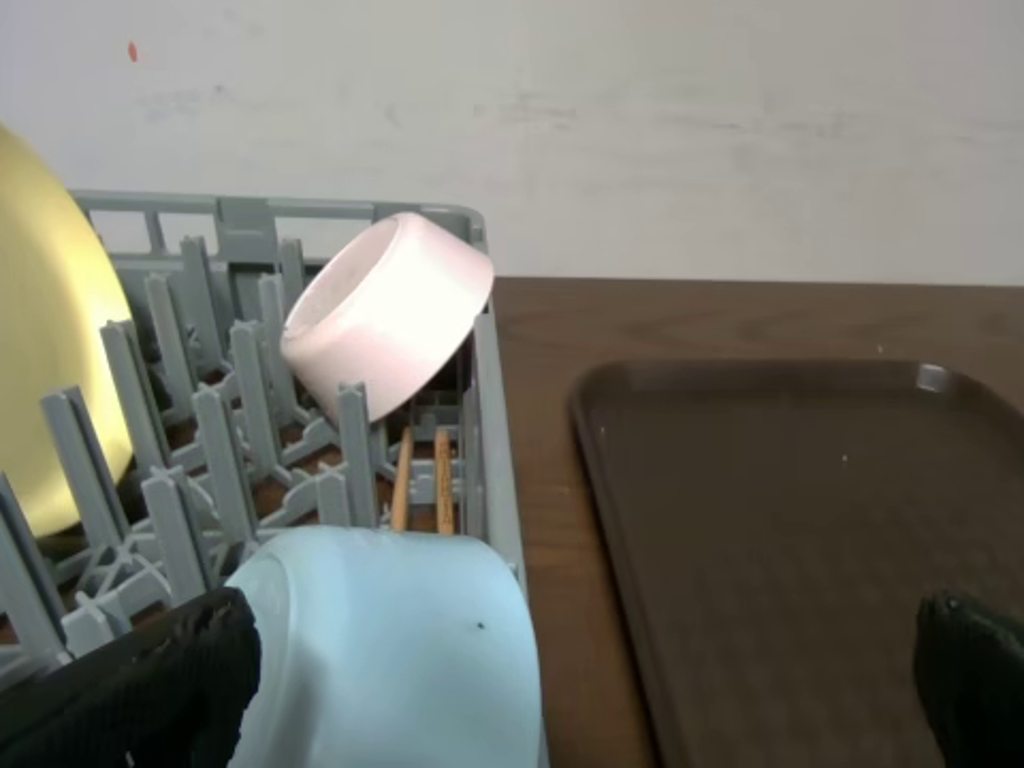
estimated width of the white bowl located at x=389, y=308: 4.0 inches
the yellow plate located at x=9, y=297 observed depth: 11.9 inches
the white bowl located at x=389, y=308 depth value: 12.3 inches
